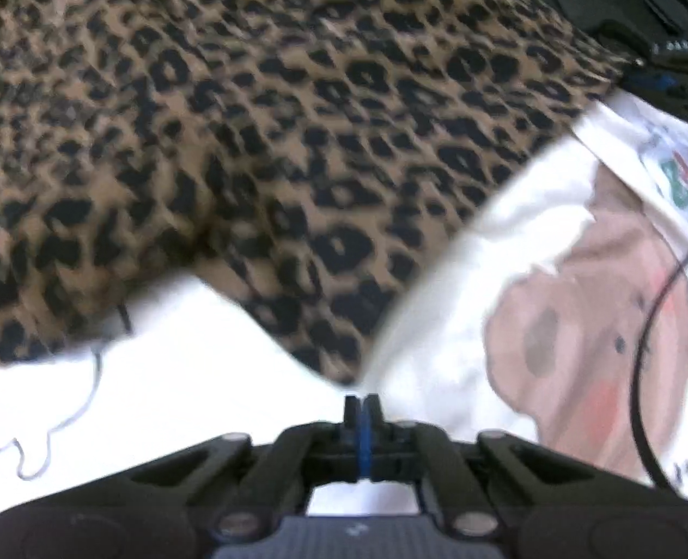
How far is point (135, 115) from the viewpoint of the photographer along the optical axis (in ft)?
0.56

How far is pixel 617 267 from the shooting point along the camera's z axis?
20.2 cm

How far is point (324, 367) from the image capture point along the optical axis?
6.10 inches

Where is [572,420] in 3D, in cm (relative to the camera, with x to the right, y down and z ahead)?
(11.2, 6.7, 16.4)

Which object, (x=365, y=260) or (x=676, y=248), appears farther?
(x=676, y=248)

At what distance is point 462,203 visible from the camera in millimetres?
183

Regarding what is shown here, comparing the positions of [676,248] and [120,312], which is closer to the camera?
[120,312]

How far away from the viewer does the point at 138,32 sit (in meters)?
0.18

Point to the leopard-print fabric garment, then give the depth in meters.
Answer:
(253,118), 0.181 meters

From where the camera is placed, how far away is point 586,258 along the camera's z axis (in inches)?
7.80

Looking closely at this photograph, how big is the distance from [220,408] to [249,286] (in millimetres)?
51

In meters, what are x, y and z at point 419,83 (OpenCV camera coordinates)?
(0.042, -0.112, 0.205)

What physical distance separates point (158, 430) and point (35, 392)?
0.214 ft

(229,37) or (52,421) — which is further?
(229,37)

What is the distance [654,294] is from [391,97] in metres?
0.20

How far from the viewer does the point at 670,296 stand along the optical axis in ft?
0.68

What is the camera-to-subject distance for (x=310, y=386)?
0.16m

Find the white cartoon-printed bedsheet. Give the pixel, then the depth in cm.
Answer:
(552, 265), 19.1 cm

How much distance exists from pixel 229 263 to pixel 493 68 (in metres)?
0.20
